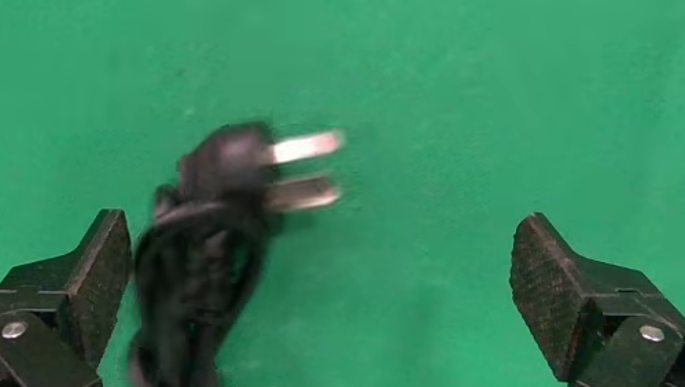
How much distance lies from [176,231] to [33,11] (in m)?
0.093

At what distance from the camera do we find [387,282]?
0.672ft

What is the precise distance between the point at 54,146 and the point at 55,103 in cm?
1.4

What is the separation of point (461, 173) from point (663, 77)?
0.076 meters

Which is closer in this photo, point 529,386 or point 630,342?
point 630,342

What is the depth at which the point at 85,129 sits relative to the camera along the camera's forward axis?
19.1cm

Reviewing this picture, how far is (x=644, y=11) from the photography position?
0.695 feet

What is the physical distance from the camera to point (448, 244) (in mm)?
207

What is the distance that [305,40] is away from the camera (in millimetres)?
198

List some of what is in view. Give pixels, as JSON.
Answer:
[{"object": "thick black bundled power cord", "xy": [203, 262]}]

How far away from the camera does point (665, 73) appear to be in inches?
8.38

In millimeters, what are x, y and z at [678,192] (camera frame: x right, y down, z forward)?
(113, 0, 214)

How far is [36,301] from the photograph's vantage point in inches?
4.34

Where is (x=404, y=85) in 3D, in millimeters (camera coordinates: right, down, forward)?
(20, -36, 203)

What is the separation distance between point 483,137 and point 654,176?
0.060 meters

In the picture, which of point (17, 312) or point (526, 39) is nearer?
point (17, 312)

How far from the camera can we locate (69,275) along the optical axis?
0.120 metres
